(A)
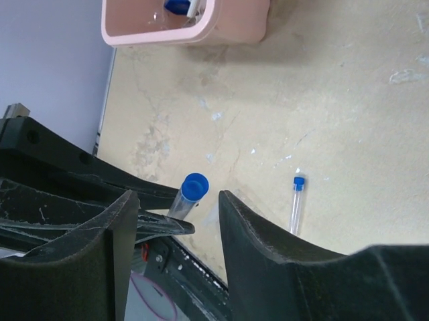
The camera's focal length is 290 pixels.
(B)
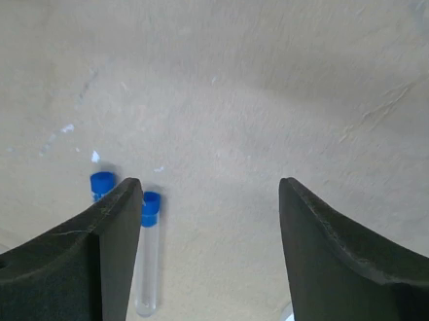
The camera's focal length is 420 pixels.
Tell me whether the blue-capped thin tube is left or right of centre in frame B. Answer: left
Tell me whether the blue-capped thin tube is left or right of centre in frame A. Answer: right
